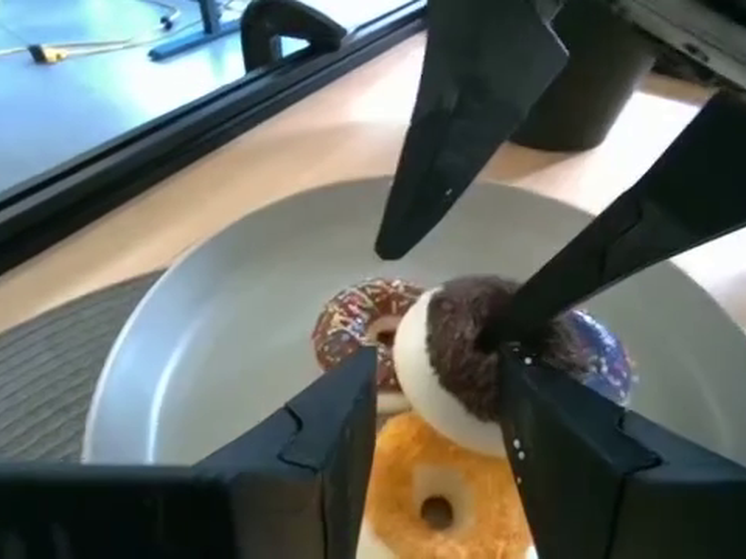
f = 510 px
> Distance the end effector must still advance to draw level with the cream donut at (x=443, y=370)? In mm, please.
6 millimeters
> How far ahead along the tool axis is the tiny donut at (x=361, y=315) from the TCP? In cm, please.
4.8 centimeters
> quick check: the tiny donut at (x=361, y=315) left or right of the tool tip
Left
